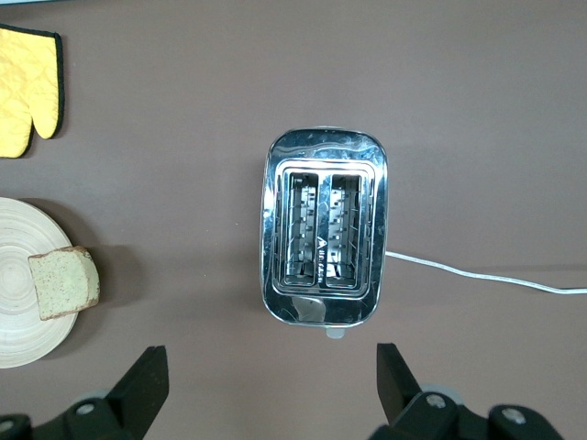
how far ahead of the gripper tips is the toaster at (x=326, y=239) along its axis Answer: 27.6 centimeters
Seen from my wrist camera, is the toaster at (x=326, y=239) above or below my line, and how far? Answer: up by 0.5 centimeters
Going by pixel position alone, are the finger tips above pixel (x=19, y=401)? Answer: yes
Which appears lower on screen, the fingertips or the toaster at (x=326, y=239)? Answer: the fingertips
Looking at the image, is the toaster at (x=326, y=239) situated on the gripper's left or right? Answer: right
